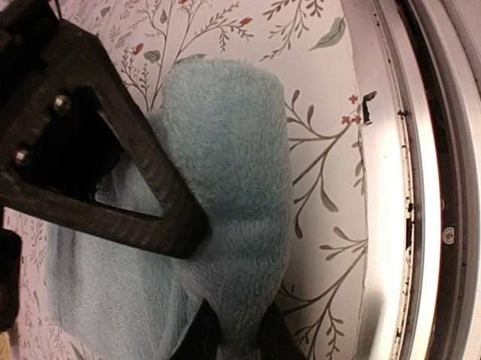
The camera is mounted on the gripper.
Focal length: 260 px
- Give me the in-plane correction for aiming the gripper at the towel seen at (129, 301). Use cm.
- 6.4 cm left, then 3.6 cm down
